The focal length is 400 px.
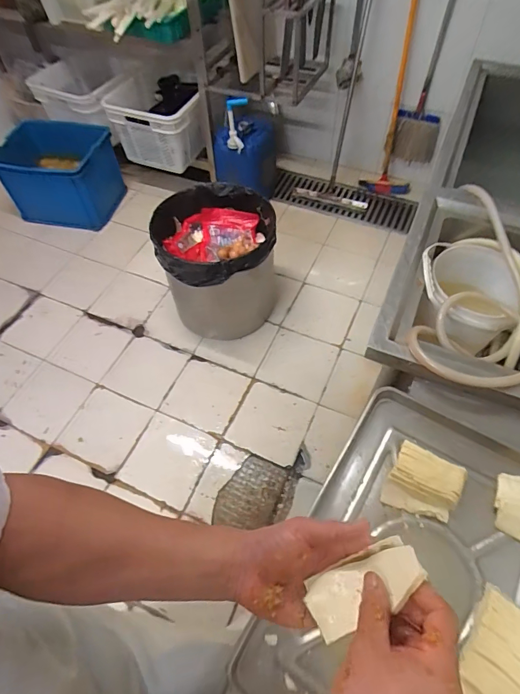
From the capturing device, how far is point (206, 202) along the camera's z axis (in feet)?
5.387

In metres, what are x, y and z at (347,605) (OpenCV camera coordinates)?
(0.081, 0.241, 0.373)

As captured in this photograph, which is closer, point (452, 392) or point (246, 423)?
point (452, 392)

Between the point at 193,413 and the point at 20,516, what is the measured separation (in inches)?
49.68

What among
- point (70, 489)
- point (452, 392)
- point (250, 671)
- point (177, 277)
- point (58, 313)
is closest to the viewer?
point (70, 489)

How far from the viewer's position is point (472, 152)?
1439 mm

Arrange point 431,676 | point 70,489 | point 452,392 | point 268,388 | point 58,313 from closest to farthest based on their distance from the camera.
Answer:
point 431,676, point 70,489, point 452,392, point 268,388, point 58,313

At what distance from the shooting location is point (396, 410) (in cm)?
81.0

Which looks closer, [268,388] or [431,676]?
[431,676]

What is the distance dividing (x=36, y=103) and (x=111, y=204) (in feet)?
1.945

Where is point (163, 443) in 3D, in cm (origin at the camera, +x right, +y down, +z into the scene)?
(-37.8, 38.0, 157.2)

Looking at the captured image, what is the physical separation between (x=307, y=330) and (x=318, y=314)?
0.108m

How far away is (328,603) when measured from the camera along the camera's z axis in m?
0.379

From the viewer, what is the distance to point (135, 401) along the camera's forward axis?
164.2 cm

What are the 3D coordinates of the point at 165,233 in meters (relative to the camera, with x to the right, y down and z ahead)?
(-0.401, -0.485, 1.703)

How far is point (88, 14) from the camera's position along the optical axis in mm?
1370

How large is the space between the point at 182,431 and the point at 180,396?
148 millimetres

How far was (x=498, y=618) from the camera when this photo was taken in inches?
23.58

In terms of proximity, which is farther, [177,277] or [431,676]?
[177,277]

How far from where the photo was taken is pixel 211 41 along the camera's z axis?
1.672 m

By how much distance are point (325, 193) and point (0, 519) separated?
7.405 feet

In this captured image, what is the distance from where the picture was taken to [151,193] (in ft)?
7.343

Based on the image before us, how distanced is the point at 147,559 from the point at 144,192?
7.247 ft
